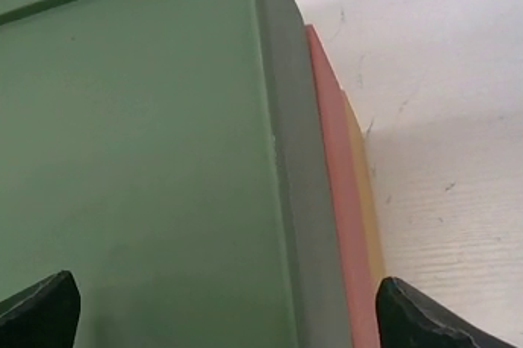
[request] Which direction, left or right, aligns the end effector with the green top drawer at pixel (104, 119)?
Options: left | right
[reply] left
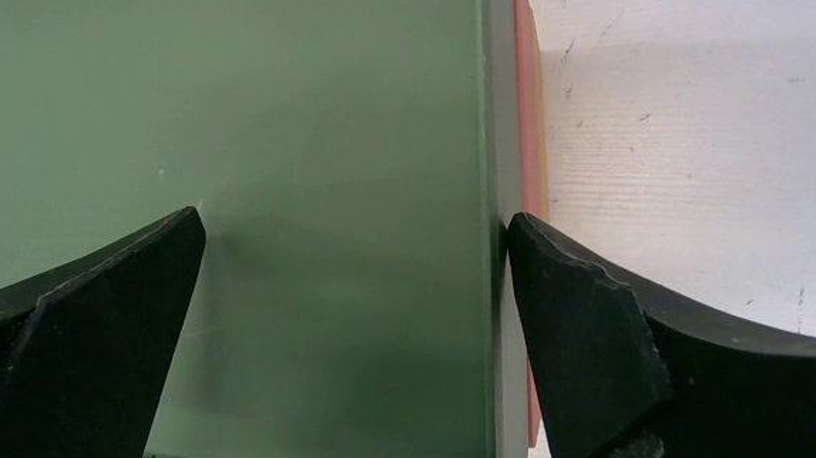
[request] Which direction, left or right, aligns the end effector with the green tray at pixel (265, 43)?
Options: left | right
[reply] left
